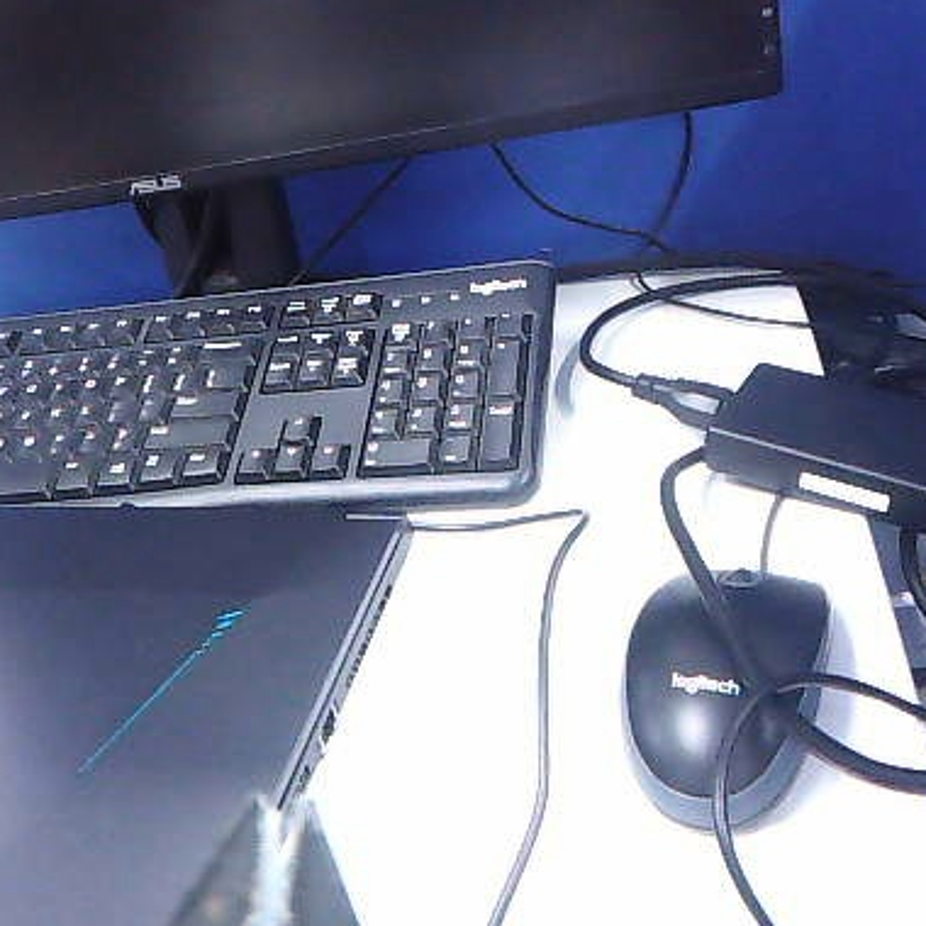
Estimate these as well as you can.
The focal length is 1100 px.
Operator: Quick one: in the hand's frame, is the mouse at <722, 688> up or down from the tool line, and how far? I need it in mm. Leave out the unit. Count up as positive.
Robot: -170
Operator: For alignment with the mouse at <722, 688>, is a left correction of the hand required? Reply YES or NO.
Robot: NO
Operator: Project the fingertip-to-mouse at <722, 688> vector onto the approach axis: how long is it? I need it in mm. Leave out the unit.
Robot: 175
